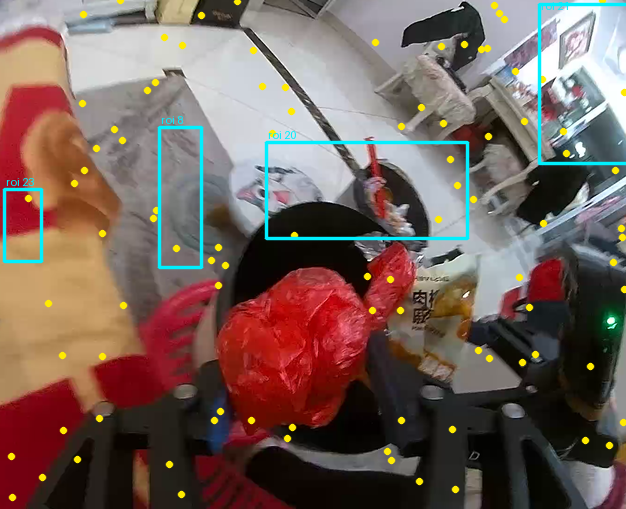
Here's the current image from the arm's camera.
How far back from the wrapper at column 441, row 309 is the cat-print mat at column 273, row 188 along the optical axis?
The depth offset of the cat-print mat at column 273, row 188 relative to the wrapper at column 441, row 309 is 470 mm.
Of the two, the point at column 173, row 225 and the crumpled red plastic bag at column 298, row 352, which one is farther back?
Of the point at column 173, row 225 and the crumpled red plastic bag at column 298, row 352, the camera is farther from the point at column 173, row 225.
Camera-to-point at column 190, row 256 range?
From the lens, the point at column 190, row 256 is about 640 mm away.
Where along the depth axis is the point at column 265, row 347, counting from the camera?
The estimated depth of the point at column 265, row 347 from the camera is 85 mm.
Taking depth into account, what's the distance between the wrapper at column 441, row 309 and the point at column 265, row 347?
The distance from the wrapper at column 441, row 309 to the point at column 265, row 347 is 143 mm.
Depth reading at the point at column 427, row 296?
The camera sees the point at column 427, row 296 at a depth of 188 mm.
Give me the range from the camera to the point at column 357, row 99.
The point at column 357, row 99 appears at a camera distance of 1598 mm.
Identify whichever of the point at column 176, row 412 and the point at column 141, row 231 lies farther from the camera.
Of the two, the point at column 176, row 412 and the point at column 141, row 231, the farther is the point at column 141, row 231.
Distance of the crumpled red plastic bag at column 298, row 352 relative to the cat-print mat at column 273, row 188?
The distance of the cat-print mat at column 273, row 188 from the crumpled red plastic bag at column 298, row 352 is about 600 mm.
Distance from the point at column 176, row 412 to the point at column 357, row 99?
Between the point at column 357, row 99 and the point at column 176, row 412, the distance is 1866 mm.
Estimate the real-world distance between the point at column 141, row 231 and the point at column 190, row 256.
Going straight from the point at column 141, row 231 to the point at column 190, row 256 covers 138 mm.
